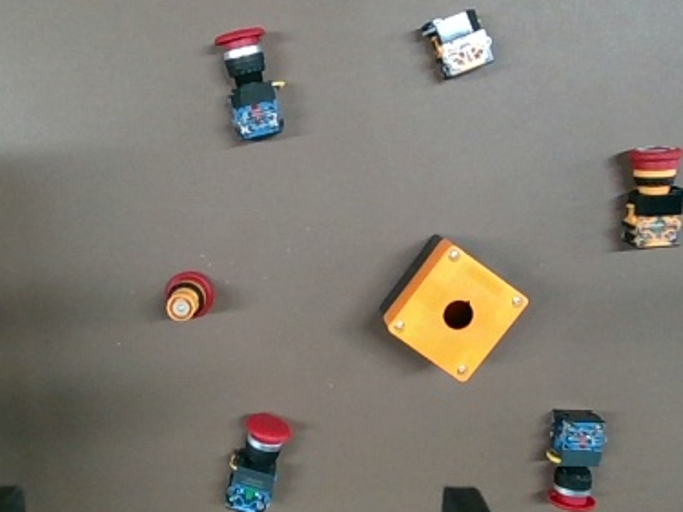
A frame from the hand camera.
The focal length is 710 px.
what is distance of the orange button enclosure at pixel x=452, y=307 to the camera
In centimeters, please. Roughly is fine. 52 cm
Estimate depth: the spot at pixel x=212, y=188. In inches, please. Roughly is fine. 22 in
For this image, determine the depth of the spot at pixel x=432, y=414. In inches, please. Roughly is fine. 23 in
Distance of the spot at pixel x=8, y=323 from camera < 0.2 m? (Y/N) N
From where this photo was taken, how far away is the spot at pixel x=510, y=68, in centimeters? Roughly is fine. 55 cm
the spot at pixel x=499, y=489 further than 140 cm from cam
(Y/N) N
